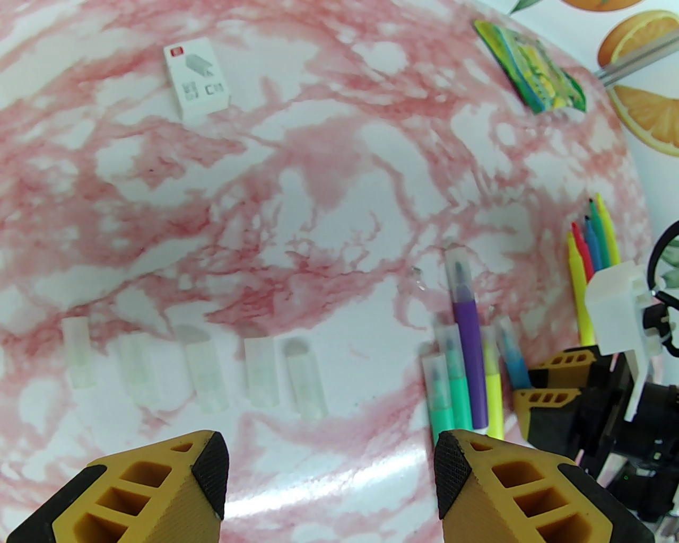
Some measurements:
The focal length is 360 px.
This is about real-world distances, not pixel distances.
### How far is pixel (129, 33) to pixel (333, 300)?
Just about 9.3 in.

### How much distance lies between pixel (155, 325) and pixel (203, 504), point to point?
That's roughly 4.7 in.

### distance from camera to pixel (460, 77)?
Close to 11.0 in.

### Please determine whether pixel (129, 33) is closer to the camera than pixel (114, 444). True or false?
false

